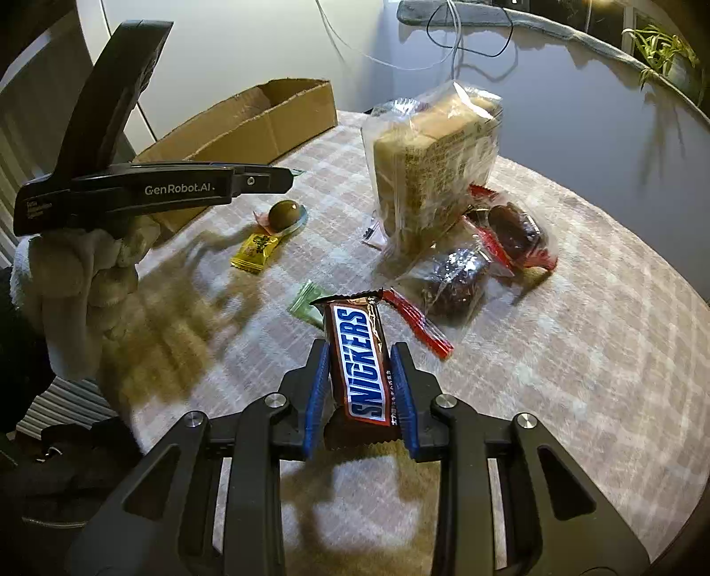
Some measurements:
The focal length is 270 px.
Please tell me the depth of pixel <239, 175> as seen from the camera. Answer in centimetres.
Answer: 13.8 cm from the camera.
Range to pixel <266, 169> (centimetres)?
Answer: Somewhere near 16.0 cm.
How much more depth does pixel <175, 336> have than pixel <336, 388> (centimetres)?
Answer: Estimated 6.6 cm.
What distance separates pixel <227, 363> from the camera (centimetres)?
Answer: The depth is 15.3 cm.
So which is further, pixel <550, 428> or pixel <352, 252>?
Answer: Pixel <352, 252>.
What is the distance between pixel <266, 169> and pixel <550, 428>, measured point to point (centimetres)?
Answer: Close to 23.3 cm.
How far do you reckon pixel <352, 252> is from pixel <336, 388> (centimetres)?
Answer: Roughly 11.2 cm.
